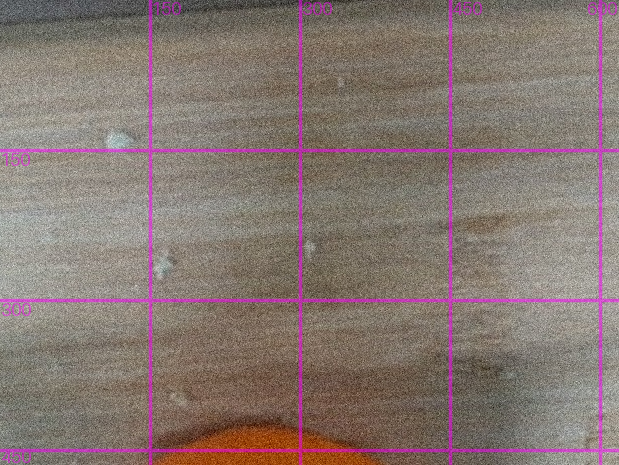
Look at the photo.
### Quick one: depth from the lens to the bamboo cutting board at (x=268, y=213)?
134 mm

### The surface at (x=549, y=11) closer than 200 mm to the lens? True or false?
True

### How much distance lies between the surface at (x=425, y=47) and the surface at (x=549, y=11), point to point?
20 mm

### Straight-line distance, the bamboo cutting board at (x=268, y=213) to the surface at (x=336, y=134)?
18 mm

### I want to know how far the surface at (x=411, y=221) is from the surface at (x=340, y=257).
14 mm

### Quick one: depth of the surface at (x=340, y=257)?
139 mm

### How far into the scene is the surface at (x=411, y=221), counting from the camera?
136 mm

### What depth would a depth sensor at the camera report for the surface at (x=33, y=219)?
133 mm

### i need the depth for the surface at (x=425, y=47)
121 mm

